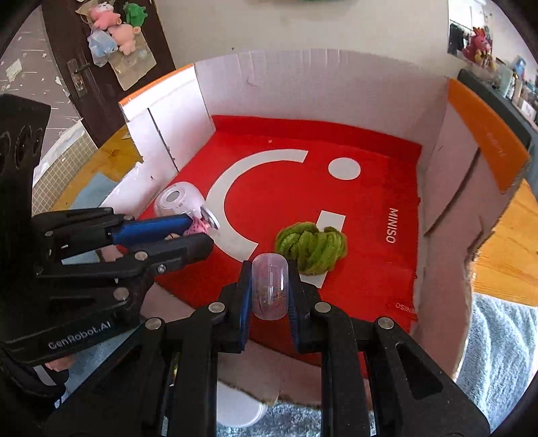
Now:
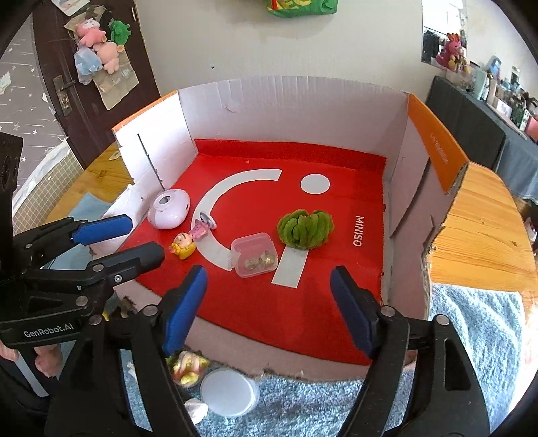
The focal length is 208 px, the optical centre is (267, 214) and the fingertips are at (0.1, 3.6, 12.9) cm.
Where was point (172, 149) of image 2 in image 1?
[186, 126]
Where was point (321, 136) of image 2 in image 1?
[352, 117]
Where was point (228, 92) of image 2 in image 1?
[249, 64]
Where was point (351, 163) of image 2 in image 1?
[383, 149]
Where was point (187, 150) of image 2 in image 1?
[203, 127]
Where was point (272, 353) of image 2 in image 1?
[289, 366]
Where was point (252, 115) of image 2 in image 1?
[275, 90]
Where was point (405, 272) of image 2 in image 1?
[442, 278]
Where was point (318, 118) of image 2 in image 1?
[350, 96]
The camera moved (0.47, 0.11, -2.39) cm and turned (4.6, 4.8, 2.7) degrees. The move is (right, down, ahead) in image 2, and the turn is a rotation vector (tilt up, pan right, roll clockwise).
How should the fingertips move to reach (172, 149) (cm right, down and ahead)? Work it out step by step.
Match in image 1: (186, 126)
Lens distortion: too large to triangulate
Estimated depth ≈ 24.5 cm
Right of the camera ≈ -12.6 cm
Down from the camera ≈ -8.6 cm
From the fingertips = (right, down, depth) - fingertips = (-12.6, -8.6, 24.5) - (0.1, 3.6, 12.9) = (-12.7, -12.2, 11.6) cm
Is that point where the fingertips would close? no
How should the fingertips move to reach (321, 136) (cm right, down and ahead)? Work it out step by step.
Match in image 1: (352, 117)
Lens distortion: too large to triangulate
Estimated depth ≈ 21.4 cm
Right of the camera ≈ 6.1 cm
Down from the camera ≈ -8.7 cm
From the fingertips = (right, down, depth) - fingertips = (6.1, -8.7, 21.4) - (0.1, 3.6, 12.9) = (6.0, -12.3, 8.5) cm
Is that point where the fingertips would close? no
